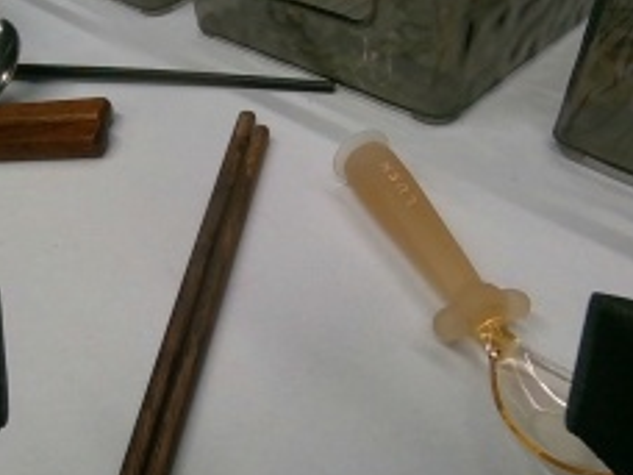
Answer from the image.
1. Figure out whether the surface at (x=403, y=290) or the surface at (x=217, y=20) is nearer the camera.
The surface at (x=403, y=290).
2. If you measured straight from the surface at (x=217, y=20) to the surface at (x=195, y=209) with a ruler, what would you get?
12.5 cm.
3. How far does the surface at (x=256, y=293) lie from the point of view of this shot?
18.4 cm.
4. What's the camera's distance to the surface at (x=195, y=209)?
21.2 cm.
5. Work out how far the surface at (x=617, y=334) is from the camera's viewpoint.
8.4 cm.
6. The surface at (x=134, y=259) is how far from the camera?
19.5 cm.
